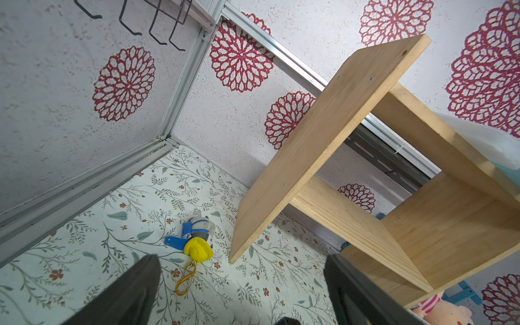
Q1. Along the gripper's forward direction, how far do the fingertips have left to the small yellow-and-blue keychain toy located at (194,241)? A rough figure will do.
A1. Approx. 8 inches.

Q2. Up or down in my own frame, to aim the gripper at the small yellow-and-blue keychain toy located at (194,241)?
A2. Down.

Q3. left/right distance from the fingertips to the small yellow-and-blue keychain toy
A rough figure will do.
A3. 4 inches to the left.

